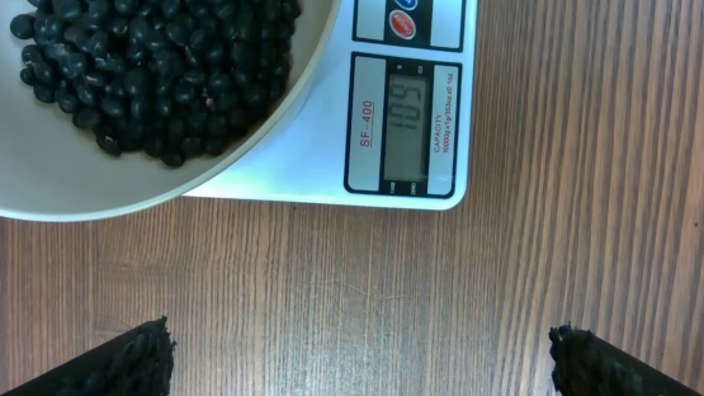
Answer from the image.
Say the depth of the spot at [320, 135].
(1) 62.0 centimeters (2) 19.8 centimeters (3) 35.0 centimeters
2
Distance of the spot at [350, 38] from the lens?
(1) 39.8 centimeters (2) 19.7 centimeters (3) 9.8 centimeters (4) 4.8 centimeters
2
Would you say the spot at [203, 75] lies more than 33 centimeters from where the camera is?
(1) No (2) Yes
1
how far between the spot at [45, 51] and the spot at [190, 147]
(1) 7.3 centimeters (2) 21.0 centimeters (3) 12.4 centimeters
1
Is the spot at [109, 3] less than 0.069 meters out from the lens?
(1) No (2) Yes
1
